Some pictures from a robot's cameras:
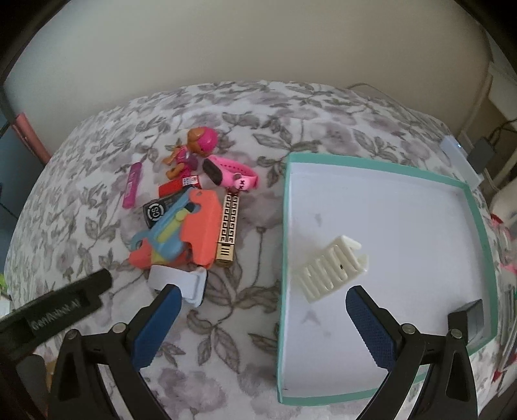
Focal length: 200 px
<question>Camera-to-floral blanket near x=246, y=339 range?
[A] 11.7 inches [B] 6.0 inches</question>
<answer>[B]</answer>
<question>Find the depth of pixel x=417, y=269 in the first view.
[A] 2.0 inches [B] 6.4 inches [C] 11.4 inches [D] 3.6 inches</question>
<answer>[B]</answer>
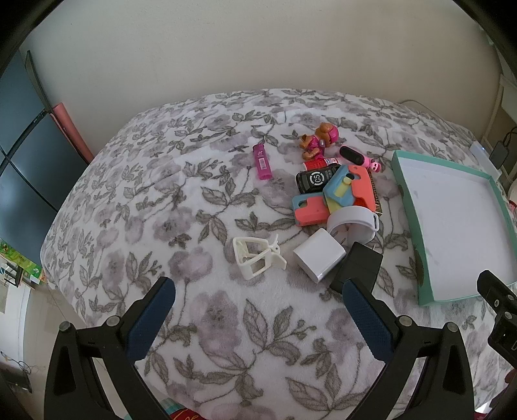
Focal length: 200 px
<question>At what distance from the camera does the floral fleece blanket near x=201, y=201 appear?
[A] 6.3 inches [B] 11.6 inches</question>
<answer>[B]</answer>
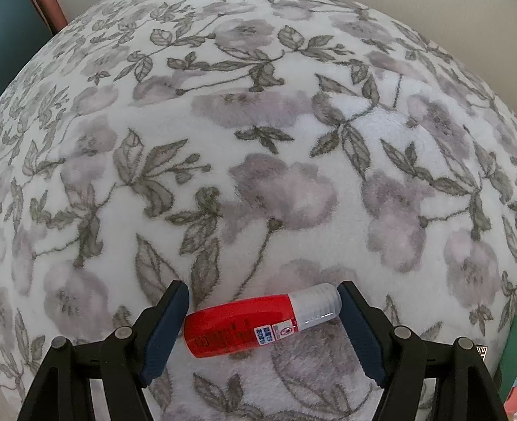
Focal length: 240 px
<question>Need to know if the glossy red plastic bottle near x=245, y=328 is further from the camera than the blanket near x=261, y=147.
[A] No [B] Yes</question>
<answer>[A]</answer>
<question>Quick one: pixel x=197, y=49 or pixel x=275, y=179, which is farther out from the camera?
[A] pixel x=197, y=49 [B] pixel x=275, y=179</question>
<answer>[A]</answer>
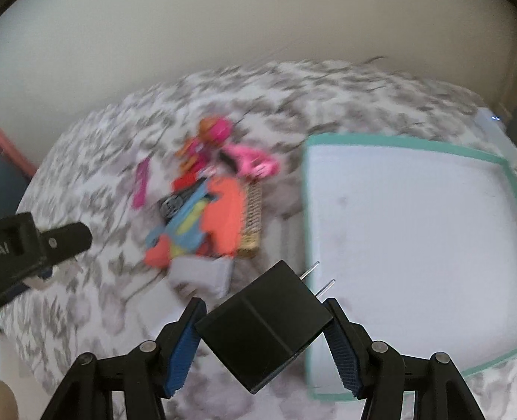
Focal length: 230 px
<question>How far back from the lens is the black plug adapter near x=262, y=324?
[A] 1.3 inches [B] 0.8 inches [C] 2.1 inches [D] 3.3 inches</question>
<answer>[D]</answer>
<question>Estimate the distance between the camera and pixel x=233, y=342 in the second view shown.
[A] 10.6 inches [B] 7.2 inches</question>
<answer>[B]</answer>
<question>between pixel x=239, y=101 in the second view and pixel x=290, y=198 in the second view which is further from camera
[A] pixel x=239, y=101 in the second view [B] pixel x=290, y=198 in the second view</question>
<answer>[A]</answer>
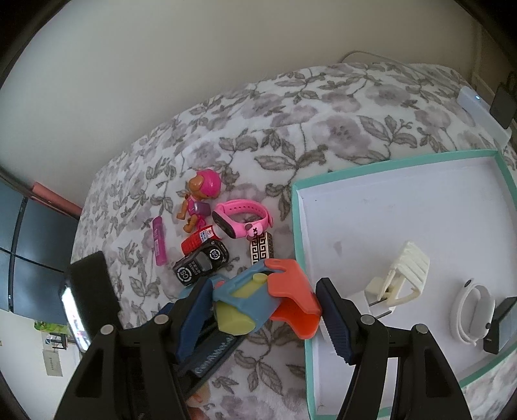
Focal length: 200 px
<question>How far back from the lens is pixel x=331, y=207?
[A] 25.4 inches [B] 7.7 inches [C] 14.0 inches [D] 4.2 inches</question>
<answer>[B]</answer>
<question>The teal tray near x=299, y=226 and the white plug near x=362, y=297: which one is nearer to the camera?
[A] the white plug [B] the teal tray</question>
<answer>[A]</answer>
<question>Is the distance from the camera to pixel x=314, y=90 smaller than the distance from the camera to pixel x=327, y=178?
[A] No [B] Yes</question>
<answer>[A]</answer>
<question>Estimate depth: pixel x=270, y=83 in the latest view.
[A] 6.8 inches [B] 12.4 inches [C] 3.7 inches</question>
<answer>[B]</answer>
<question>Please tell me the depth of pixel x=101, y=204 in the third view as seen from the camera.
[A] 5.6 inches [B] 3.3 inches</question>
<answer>[A]</answer>
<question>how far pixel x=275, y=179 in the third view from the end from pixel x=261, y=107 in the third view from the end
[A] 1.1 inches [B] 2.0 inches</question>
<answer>[B]</answer>
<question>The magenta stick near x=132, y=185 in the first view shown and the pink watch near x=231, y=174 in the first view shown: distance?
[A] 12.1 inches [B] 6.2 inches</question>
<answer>[B]</answer>
